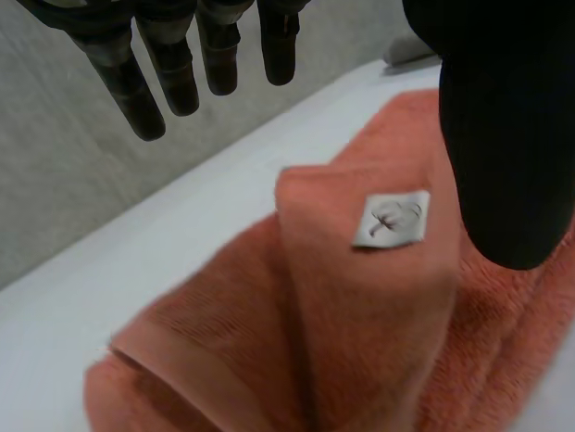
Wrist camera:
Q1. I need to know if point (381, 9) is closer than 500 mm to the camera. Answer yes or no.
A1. no

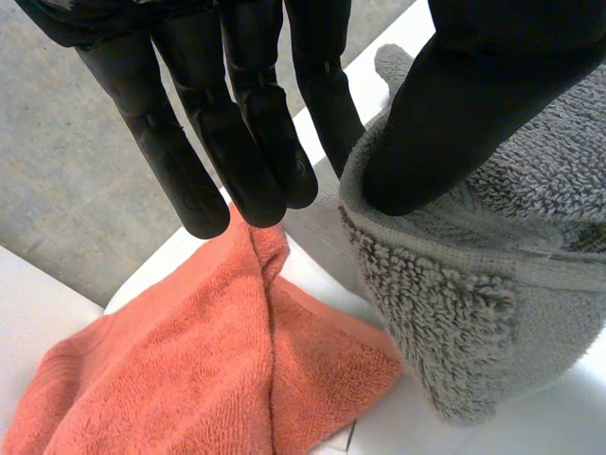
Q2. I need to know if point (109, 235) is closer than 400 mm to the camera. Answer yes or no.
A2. no

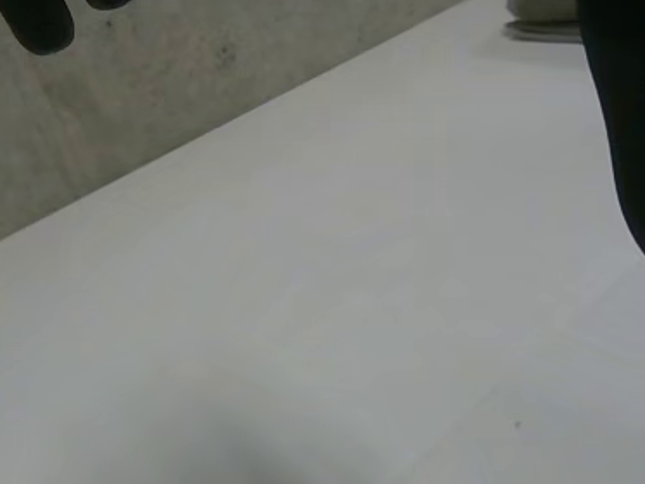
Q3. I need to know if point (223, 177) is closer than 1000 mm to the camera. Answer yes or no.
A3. yes

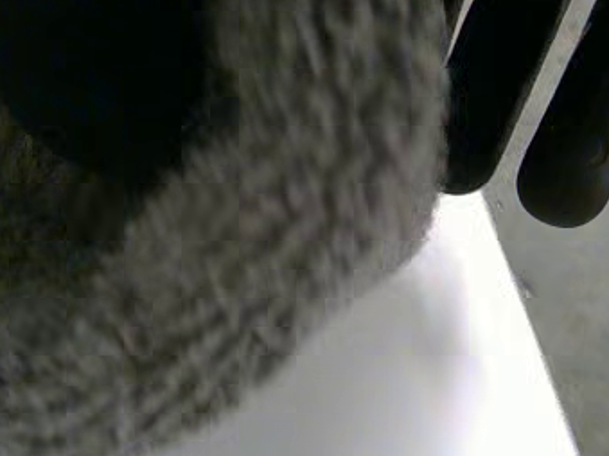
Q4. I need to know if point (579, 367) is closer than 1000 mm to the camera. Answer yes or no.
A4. yes

